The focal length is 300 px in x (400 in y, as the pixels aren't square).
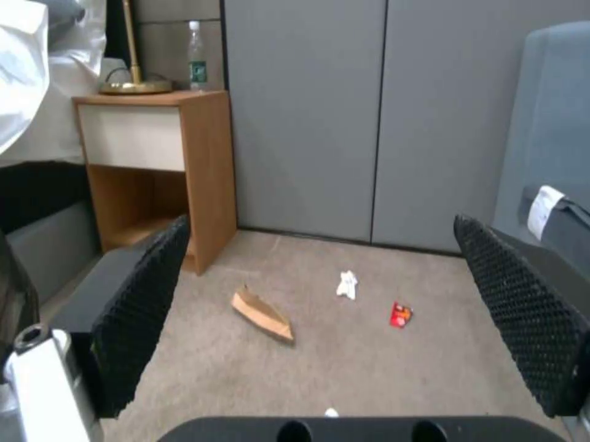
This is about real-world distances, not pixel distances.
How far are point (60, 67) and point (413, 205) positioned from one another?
1178 millimetres

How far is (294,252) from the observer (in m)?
1.118

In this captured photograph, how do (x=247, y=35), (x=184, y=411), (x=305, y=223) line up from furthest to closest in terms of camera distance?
(x=305, y=223), (x=247, y=35), (x=184, y=411)

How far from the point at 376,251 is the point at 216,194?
610 mm

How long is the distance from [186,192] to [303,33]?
2.231ft

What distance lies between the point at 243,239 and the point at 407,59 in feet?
2.505

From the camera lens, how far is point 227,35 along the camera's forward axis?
1071 mm

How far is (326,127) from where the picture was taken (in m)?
1.082

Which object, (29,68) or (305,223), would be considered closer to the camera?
(29,68)

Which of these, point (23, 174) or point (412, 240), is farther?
point (412, 240)

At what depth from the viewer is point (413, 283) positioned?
0.966 meters

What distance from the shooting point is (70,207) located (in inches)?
37.68

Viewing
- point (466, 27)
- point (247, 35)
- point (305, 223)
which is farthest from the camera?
point (305, 223)

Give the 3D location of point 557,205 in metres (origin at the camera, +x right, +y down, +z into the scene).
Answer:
(0.554, -0.025, 0.624)

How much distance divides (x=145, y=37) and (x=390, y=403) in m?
1.229

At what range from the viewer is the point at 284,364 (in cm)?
69.3

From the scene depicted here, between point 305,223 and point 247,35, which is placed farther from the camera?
point 305,223

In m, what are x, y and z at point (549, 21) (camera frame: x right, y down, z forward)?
(0.703, -0.415, 0.821)

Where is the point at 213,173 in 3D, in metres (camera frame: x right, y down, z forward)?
(-0.285, -0.124, 1.048)

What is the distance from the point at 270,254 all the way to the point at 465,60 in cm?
79.2

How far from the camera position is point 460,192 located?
102.7 cm

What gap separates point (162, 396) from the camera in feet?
2.058

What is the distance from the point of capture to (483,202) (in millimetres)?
1017
